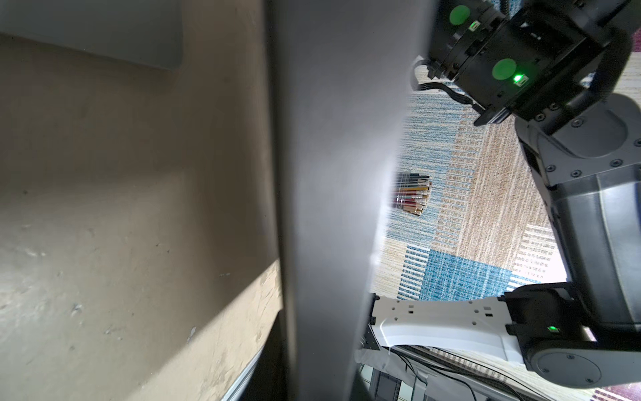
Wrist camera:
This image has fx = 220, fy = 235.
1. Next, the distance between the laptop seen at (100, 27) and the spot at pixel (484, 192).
around 0.725 m
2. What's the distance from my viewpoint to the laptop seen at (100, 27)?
around 0.096 m
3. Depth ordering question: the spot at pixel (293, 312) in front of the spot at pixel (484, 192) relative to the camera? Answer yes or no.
yes
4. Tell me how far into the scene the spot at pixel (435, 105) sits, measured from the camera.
around 0.596 m
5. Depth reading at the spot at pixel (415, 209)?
around 0.459 m
